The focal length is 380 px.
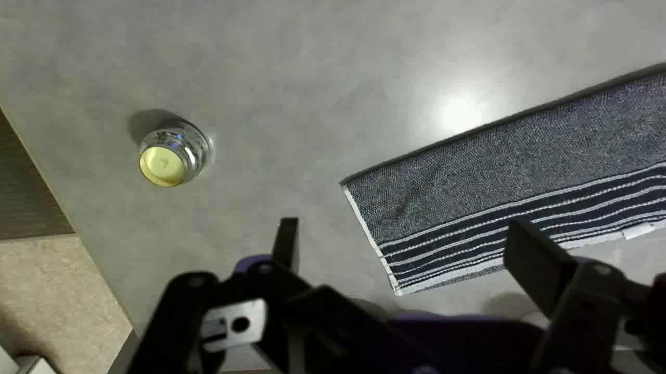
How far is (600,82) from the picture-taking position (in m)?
0.47

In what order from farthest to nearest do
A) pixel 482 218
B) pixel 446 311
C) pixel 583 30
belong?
pixel 446 311 > pixel 482 218 > pixel 583 30

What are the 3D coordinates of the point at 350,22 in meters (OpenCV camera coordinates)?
(0.018, -0.193, 0.441)

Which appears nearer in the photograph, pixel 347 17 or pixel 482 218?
pixel 347 17

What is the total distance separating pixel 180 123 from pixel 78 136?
0.497 ft

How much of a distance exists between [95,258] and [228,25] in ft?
1.51

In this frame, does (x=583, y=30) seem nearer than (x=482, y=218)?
Yes

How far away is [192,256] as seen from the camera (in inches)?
24.86

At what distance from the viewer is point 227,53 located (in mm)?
464

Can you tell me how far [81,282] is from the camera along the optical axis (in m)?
1.60

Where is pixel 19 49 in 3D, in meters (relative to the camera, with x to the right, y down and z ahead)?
(-0.389, -0.173, 0.473)

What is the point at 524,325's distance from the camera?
0.10 meters

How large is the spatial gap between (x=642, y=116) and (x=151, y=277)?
0.77 meters

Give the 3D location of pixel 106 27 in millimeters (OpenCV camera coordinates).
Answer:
(-271, -193, 455)

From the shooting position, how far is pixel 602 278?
0.11 m

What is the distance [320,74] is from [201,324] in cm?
41.8

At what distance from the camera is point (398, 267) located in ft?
1.99

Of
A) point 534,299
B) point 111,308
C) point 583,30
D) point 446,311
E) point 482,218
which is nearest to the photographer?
point 534,299

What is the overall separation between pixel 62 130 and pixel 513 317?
76.9 cm

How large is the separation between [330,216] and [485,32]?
1.038 feet

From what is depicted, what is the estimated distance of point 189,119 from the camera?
0.51m

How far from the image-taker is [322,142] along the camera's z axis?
20.33 inches

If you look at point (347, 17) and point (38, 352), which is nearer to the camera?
point (347, 17)
